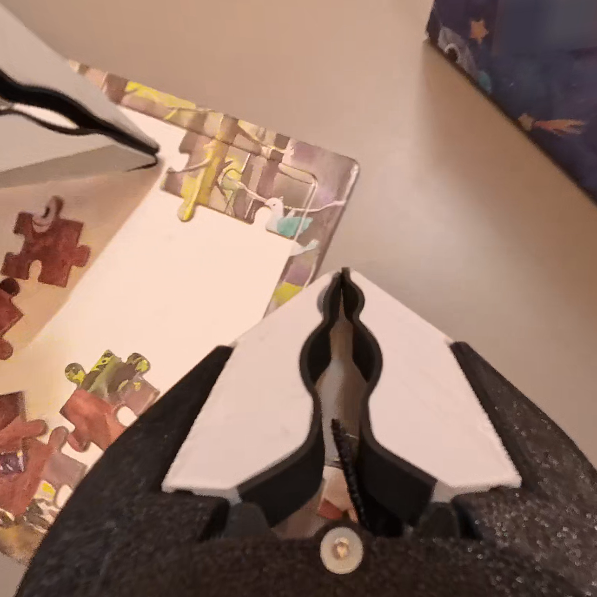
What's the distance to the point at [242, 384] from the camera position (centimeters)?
8.5 cm

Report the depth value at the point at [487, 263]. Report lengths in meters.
0.149 m

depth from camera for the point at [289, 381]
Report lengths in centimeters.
8.5 cm

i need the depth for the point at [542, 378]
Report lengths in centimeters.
13.7 cm

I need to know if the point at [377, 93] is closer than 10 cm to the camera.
nope

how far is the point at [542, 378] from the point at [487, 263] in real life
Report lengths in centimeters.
5.2 cm

